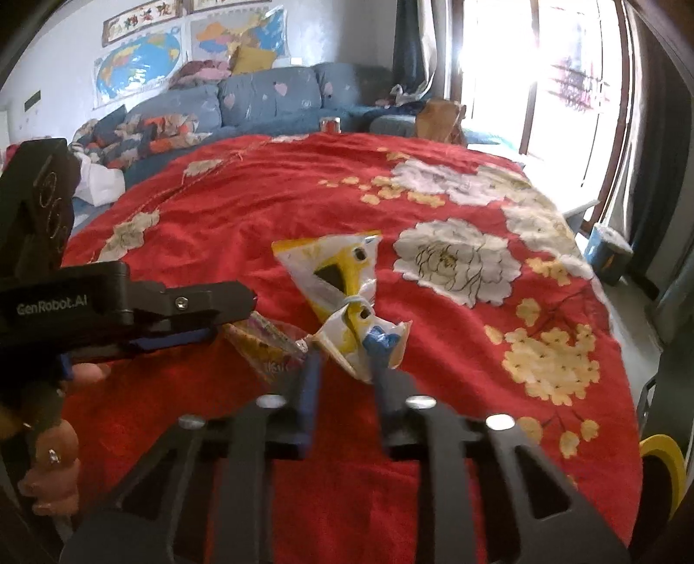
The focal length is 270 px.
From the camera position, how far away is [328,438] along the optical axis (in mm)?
112

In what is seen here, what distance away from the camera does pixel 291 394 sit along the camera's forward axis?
0.08m

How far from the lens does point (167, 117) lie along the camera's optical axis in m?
1.38

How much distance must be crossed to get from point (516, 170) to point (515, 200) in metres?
0.19

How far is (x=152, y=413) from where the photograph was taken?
4.43 inches

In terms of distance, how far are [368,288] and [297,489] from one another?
0.387 feet

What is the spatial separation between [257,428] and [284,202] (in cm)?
25.4

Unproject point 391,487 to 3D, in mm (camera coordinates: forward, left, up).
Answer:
(93, -21, -90)

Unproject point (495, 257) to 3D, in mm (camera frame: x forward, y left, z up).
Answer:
(198, -127, 24)

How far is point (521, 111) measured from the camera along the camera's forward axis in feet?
4.84

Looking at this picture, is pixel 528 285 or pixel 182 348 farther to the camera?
pixel 528 285

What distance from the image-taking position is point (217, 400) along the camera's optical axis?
12.4 cm

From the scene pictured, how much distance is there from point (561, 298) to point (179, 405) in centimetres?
27.7

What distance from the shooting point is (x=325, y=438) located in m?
0.11

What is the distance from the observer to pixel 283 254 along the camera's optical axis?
17.6cm

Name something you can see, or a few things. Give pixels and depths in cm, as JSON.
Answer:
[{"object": "yellow-white wrapper", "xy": [343, 278], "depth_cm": 16.0}, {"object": "red floral cloth", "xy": [269, 208], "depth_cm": 26.8}]

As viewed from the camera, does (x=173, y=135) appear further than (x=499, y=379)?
Yes

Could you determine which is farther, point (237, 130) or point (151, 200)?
point (237, 130)
